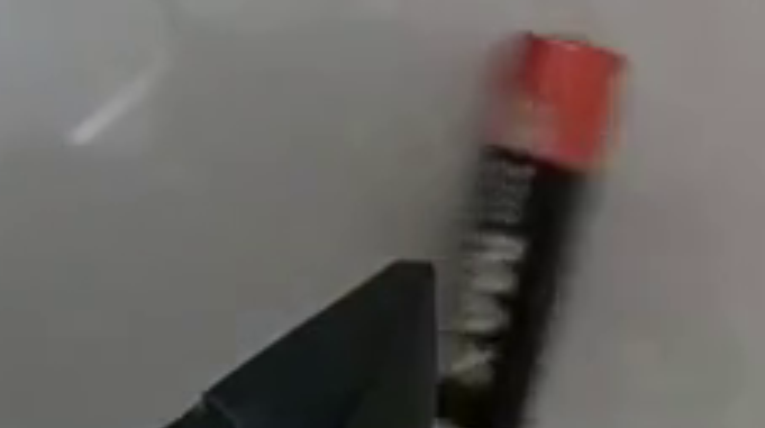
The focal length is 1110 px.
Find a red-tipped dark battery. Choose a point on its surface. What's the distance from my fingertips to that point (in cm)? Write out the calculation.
Where the fingertips would meet: at (619, 300), depth: about 10.9 cm
Red-tipped dark battery: at (554, 102), depth: about 13.6 cm
Forward = object depth - fingertip depth = 13.6 - 10.9 = 2.7 cm
Right of the fingertips: about -0.5 cm
Down from the fingertips: about -2.0 cm
Distance = sqrt(forward^2 + right^2 + down^2) = sqrt(2.7^2 + (-0.5)^2 + (-2.0)^2) = 3.4 cm
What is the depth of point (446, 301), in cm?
14.5
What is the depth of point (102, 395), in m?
0.138
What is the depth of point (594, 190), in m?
0.148
